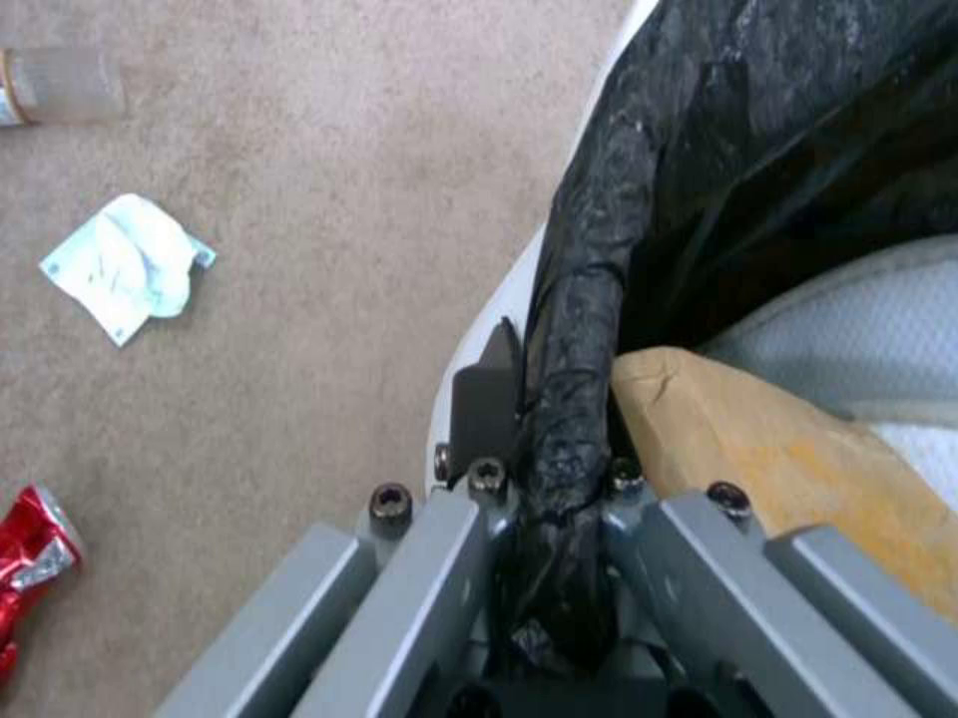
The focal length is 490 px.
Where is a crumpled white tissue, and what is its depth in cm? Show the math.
Location: (131, 263)
Edge pixels: (86, 221), (181, 313)
Size in pixels = √((181 − 86)² + (313 − 221)²) = 132 px
Actual size ≈ 11.0 cm
Distance = focal length × actual size ÷ size in pixels = 490 × 11.0 ÷ 132 = 40.8 cm
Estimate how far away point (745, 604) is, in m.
0.067
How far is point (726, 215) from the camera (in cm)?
13.7
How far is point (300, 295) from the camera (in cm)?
47.6
